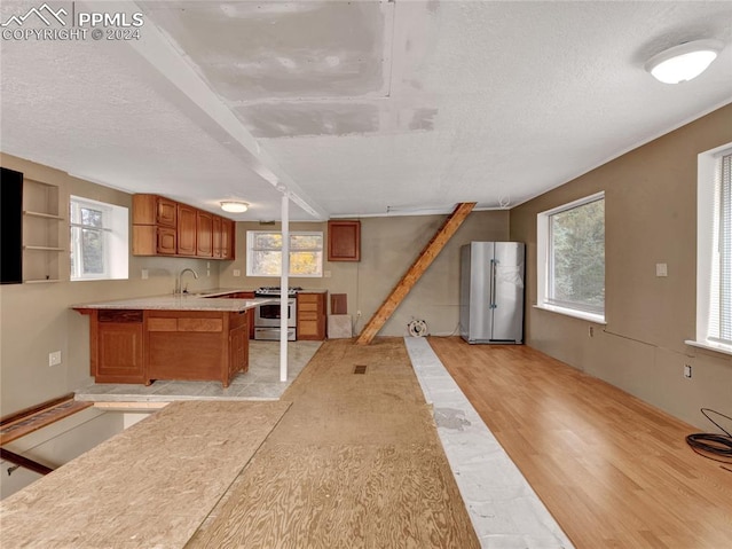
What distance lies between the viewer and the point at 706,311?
2.69 meters

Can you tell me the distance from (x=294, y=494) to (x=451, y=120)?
252 cm

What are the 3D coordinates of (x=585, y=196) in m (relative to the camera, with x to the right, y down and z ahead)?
(2.67, -0.95, 4.18)

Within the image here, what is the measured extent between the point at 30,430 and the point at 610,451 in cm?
452

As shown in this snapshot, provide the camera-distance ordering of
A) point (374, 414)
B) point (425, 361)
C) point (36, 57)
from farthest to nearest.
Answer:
point (425, 361) → point (374, 414) → point (36, 57)

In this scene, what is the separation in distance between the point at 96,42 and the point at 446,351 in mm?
5154

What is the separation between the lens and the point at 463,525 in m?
0.88

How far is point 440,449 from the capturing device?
4.39 ft

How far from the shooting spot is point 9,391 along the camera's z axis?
9.82 ft

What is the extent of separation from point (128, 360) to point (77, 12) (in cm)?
330

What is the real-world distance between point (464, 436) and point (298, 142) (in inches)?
108

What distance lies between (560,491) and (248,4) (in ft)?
9.55

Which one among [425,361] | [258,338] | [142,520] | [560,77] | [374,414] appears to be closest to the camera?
[142,520]

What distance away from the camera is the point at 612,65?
192cm

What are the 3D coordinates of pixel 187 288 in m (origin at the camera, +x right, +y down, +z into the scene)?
(-2.97, 0.23, 5.73)

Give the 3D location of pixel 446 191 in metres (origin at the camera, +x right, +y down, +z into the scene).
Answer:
(1.15, -1.19, 4.97)

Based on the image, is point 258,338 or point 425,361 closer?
point 425,361

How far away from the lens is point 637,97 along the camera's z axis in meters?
2.32

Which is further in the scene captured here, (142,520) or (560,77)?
(560,77)

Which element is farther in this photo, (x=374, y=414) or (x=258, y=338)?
(x=258, y=338)

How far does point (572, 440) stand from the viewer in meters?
2.55

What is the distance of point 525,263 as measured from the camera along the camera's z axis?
5.84 meters

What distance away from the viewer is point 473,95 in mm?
2208
